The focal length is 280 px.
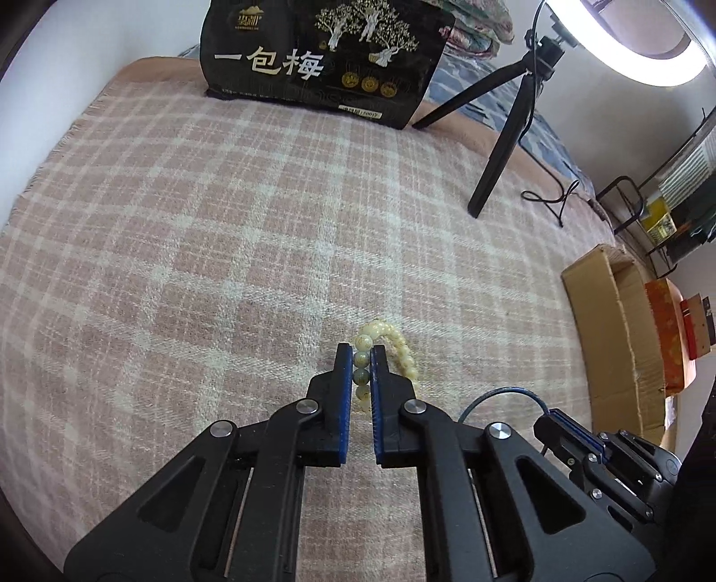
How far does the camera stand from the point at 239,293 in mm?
148

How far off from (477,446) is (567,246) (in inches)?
13.63

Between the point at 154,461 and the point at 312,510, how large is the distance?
3.51 inches

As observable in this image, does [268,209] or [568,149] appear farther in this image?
[568,149]

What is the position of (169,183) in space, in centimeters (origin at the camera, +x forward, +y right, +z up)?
(16.1, -14.1, 7.4)

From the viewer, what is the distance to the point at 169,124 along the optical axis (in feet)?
0.603

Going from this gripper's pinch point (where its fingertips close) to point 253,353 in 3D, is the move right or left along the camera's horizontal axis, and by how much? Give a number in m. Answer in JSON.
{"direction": "left", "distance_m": 0.056}

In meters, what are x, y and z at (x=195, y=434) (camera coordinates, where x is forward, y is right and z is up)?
(0.108, -0.084, -0.078)

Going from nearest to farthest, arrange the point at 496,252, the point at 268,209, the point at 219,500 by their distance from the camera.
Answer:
the point at 219,500 → the point at 268,209 → the point at 496,252

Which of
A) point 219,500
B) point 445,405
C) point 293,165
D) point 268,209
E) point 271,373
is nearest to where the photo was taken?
point 219,500

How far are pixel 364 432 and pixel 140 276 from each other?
16.1cm

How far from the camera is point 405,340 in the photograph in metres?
0.166

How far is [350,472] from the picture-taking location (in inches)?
4.92

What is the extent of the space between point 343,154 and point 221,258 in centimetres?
14.0

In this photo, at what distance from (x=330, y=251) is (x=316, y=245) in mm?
10

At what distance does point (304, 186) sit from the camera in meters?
0.196

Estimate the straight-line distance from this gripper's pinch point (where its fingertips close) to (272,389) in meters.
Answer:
0.050

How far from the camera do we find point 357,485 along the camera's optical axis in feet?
0.400

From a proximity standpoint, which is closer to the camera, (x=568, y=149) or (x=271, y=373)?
(x=271, y=373)

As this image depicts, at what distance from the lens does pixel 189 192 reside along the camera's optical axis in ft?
0.537

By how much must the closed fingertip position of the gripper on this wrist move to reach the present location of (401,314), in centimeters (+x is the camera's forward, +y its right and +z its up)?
(4.4, 2.7, 1.4)

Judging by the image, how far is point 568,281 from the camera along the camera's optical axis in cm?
24.4

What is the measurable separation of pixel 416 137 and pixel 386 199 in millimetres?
123

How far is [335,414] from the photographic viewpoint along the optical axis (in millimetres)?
78

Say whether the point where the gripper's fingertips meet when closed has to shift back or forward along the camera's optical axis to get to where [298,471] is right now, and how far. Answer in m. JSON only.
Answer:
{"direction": "back", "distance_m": 0.073}

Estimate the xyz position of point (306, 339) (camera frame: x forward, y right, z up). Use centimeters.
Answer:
(15.0, -2.9, -3.1)

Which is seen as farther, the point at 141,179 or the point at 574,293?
the point at 574,293
